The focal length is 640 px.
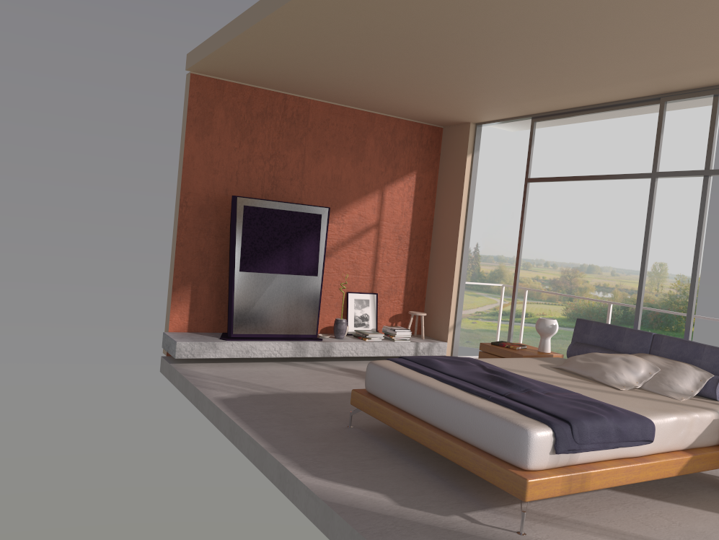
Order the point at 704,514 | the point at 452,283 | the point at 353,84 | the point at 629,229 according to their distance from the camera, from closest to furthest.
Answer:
the point at 704,514 < the point at 353,84 < the point at 452,283 < the point at 629,229

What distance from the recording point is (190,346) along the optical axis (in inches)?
264

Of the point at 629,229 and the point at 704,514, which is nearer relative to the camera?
the point at 704,514

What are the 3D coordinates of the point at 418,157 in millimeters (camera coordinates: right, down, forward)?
(798, -1524, 8627)

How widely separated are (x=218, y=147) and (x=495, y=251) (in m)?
18.9

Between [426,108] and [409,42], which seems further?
[426,108]

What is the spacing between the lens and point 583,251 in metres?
24.3

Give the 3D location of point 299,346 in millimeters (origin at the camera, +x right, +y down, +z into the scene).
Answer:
(-687, 873, 7346)

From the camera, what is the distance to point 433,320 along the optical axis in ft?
28.6

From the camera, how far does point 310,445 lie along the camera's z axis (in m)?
4.64

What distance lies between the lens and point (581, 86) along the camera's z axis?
603 centimetres

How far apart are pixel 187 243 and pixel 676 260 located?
2155cm

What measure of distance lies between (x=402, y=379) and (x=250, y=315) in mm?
2915

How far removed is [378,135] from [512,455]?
17.9 ft

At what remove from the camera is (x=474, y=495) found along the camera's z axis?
399cm

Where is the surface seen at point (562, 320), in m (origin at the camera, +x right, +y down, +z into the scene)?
(7.79, 1.95, 24.55)

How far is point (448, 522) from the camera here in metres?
3.57

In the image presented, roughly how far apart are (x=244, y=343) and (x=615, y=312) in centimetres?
2042

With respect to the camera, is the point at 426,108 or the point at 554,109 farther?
the point at 426,108

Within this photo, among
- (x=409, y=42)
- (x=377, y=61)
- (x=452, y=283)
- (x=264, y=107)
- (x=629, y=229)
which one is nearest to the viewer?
(x=409, y=42)

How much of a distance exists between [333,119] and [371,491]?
5.18 m

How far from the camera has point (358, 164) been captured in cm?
817

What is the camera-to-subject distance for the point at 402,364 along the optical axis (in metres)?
5.00
